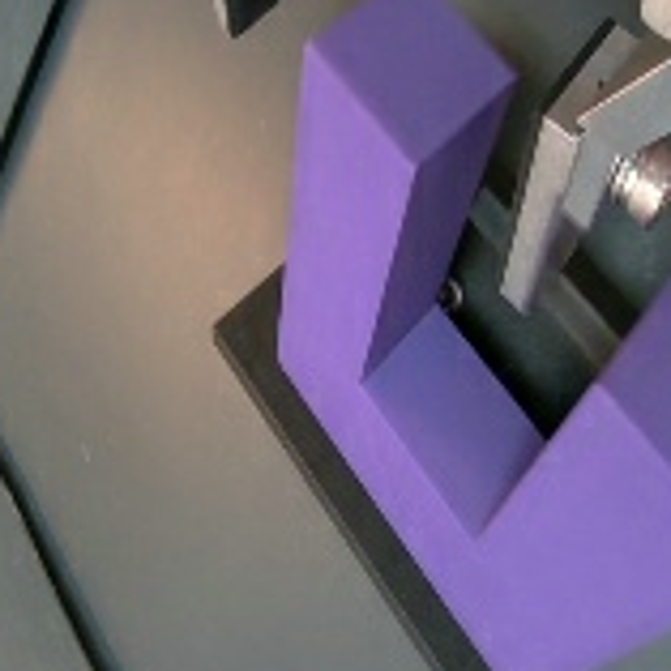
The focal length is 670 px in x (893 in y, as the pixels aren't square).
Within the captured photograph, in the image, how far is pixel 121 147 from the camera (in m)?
0.277

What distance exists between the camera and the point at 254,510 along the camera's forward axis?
0.846 ft

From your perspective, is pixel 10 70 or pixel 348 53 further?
pixel 10 70

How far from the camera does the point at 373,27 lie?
0.128 meters

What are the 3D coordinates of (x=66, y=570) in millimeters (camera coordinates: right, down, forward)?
(-123, 80, 313)

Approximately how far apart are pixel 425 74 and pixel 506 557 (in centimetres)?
8.1

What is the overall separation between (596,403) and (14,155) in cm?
28.9

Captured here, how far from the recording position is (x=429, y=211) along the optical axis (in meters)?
0.134

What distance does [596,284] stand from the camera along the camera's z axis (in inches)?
6.65

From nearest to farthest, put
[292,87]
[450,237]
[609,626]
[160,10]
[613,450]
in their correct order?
1. [613,450]
2. [609,626]
3. [450,237]
4. [292,87]
5. [160,10]

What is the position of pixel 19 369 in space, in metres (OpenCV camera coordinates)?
(-0.150, 0.012, 0.319)

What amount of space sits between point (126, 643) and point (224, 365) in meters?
0.109

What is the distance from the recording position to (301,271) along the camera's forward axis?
0.169 m

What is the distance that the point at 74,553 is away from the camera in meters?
0.310

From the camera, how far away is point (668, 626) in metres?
0.117

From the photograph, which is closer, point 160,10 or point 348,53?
point 348,53

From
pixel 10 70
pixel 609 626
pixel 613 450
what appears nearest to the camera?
pixel 613 450

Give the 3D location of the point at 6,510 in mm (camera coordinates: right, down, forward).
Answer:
(-153, 61, 317)

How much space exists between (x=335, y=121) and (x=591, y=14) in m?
0.100

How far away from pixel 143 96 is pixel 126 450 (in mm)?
113

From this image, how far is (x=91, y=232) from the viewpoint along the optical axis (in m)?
0.289

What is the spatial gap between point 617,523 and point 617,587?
0.53 inches

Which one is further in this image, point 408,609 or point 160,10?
point 160,10
